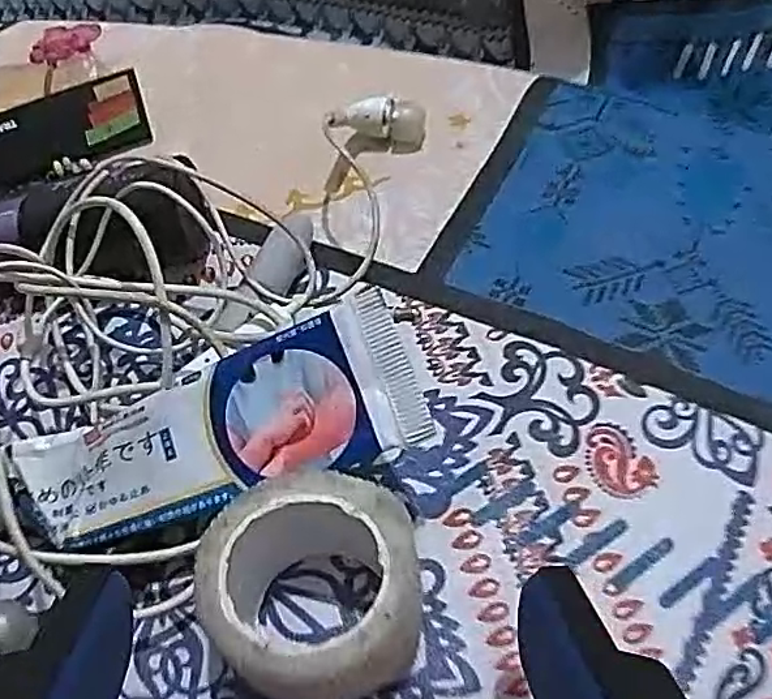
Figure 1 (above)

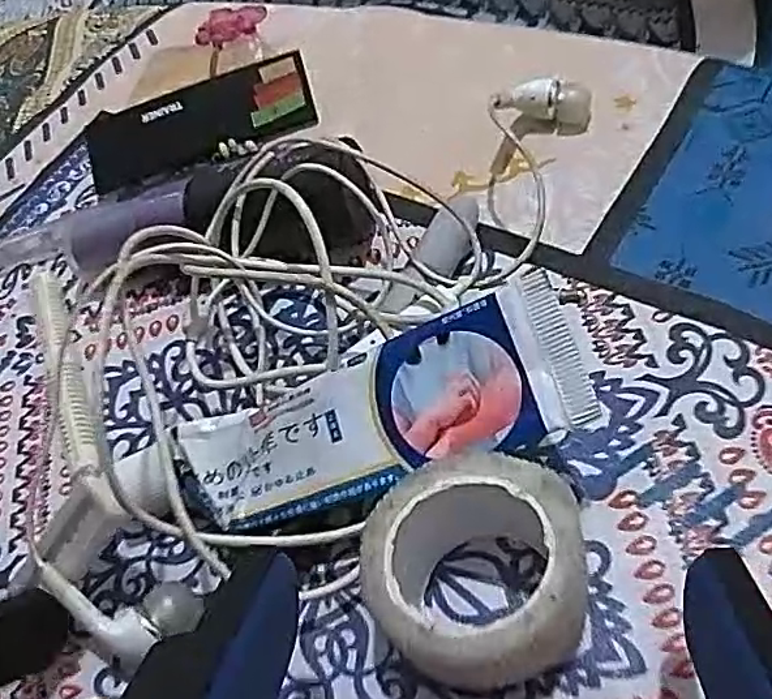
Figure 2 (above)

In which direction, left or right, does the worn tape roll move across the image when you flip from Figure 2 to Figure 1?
Left

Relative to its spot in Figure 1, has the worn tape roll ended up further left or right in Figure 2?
Right

